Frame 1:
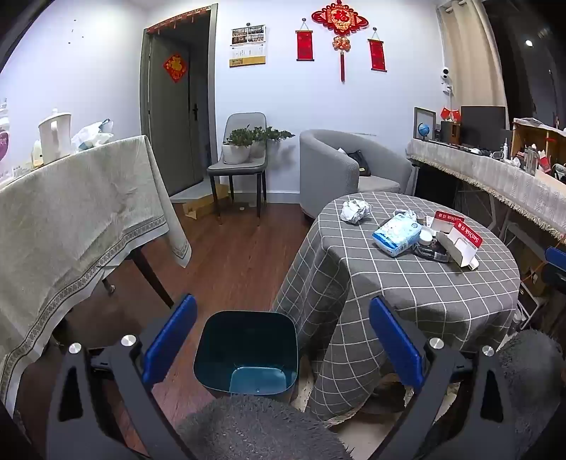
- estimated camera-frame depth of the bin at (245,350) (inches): 23
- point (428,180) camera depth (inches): 58
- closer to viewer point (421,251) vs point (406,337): point (406,337)
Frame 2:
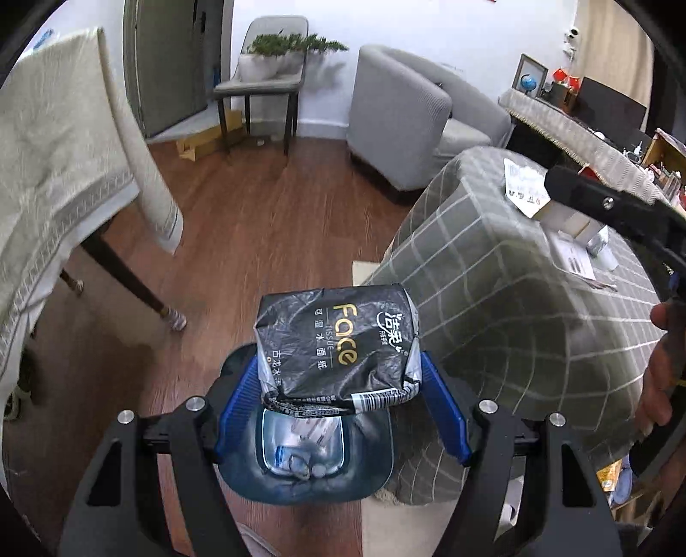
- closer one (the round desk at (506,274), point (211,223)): round desk at (506,274)
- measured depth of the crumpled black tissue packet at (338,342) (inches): 4
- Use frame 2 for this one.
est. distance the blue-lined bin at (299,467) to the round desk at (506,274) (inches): 20
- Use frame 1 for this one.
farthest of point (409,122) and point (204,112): point (204,112)
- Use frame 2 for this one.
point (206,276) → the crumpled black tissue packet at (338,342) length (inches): 30
